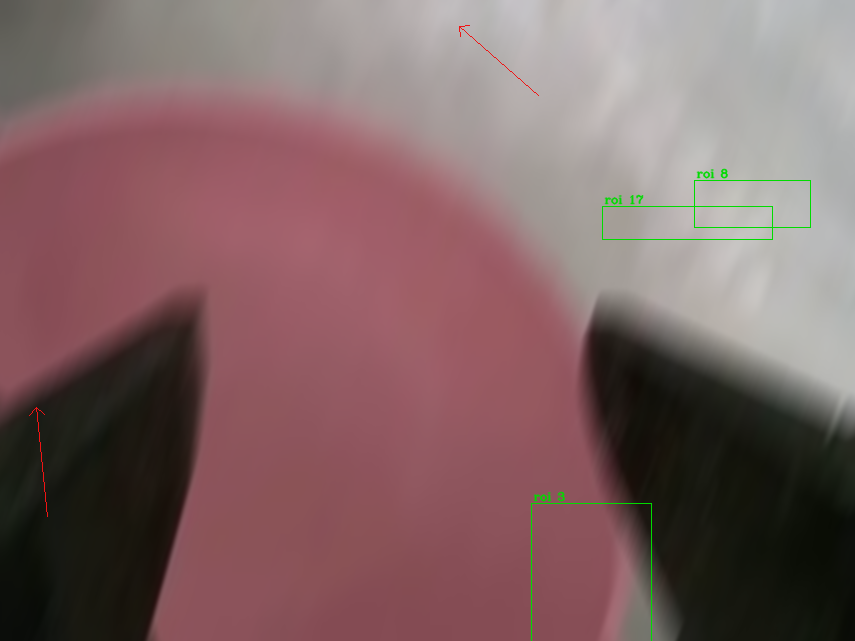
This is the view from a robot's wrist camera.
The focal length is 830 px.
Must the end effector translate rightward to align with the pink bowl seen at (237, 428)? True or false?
False
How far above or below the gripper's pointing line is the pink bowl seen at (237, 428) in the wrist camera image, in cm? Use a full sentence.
From the hand camera's perspective, the pink bowl seen at (237, 428) is offset from the gripper centerline by 7.5 cm down.
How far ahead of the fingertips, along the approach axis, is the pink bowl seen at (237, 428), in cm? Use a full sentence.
The fingertips would draw even with the pink bowl seen at (237, 428) after a forward move of 8.4 cm.
